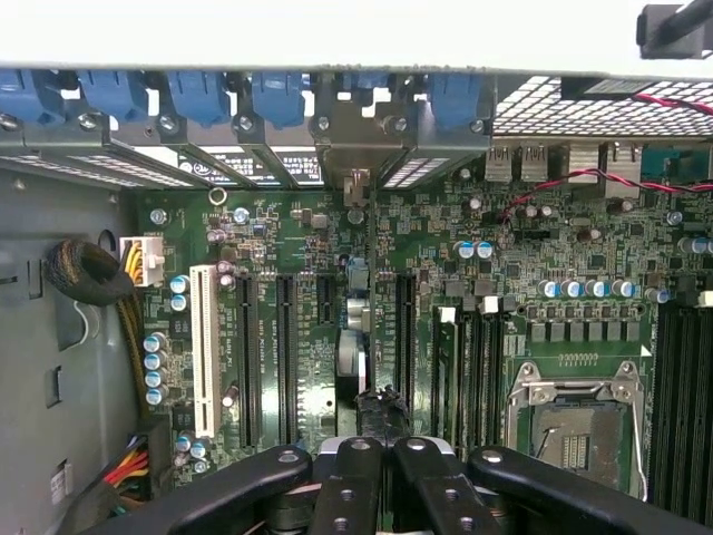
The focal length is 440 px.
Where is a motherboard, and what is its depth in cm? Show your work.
Position in the image: (508, 328)
Edges: (145, 317), (657, 333)
Span in pixels = sqrt((657 - 145)^2 + (333 - 317)^2) = 512 px
Real span: about 27.4 cm
Depth = focal length * real span / span in pixels = 440 * 27.4 / 512 = 23.5 cm
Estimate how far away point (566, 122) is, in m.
0.17
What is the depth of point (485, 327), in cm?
23.0
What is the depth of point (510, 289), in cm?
23.2
